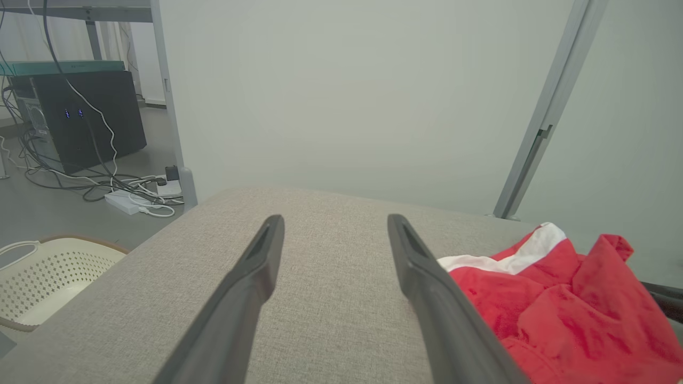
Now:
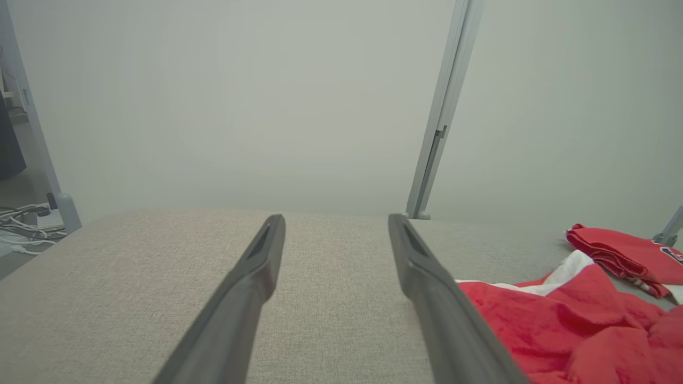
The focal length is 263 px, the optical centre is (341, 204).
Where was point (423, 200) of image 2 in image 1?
[517, 199]
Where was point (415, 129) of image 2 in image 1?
[516, 127]
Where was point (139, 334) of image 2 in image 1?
[283, 282]
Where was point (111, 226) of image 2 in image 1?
[240, 195]
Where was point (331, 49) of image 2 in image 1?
[435, 43]
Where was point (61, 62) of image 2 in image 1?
[196, 55]
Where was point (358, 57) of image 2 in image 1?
[462, 51]
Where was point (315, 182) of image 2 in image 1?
[401, 174]
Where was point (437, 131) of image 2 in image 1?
[541, 130]
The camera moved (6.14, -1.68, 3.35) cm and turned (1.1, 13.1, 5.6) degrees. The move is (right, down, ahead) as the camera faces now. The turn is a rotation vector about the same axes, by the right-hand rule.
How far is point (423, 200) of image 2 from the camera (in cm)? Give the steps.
Same point in image 1: (517, 199)
Lens distortion: small
With the camera's turn undone = (517, 199) rotated by (-1.1, -13.1, -5.6) degrees = (439, 192)
Parallax in x = 439 − 423 = 16 px
Pixels from centre = 439 − 341 = 98 px
Depth = (focal length × move right − pixels from centre × move ahead) ÷ parallax = (263 × 6.14 − 98 × 3.35) ÷ 16 = (1614.82 − 328.3) ÷ 16 = 1286.52 ÷ 16 = 80.4 cm
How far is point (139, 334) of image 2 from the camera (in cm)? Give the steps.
Same point in image 1: (283, 282)
Lens distortion: too large to triangulate
Depth ≈ 21.7 cm
